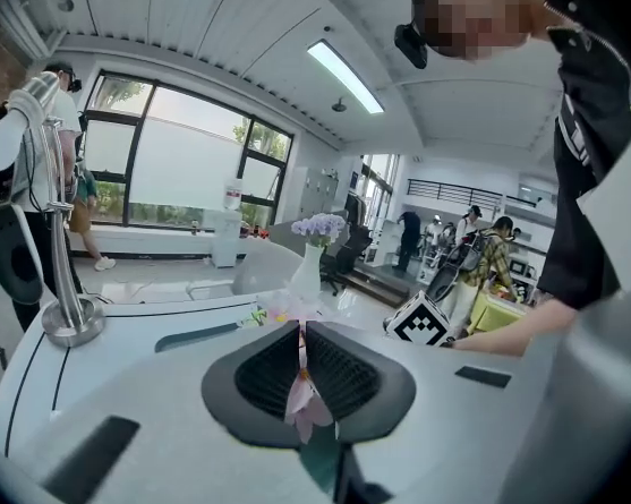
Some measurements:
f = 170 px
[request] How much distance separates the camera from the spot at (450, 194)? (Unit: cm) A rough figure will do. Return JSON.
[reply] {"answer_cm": 549}
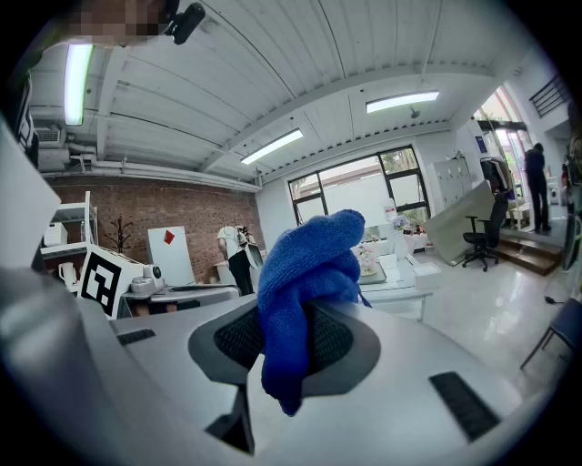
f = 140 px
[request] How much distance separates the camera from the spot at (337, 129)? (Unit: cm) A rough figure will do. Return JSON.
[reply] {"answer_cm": 235}
